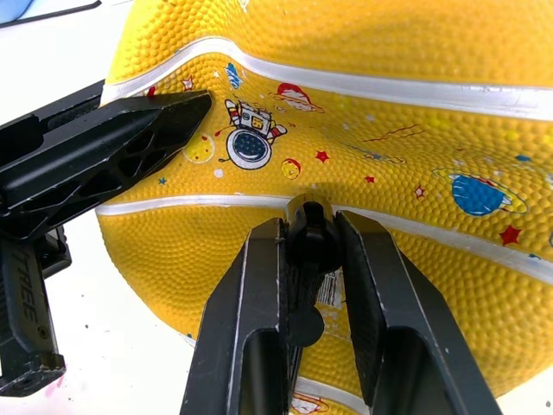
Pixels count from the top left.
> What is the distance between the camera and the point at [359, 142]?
The point at [359, 142] sits about 3.7 inches away.
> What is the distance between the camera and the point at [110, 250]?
The point at [110, 250] sits about 5.1 inches away.
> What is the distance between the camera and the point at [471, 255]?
The point at [471, 255] sits about 3.6 inches away.
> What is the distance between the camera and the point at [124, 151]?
The point at [124, 151] sits about 4.1 inches away.
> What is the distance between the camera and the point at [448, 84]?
The point at [448, 84] sits about 2.5 inches away.
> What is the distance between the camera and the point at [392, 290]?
The point at [392, 290] sits about 2.6 inches away.
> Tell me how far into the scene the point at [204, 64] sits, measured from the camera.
Maybe 4.2 inches.
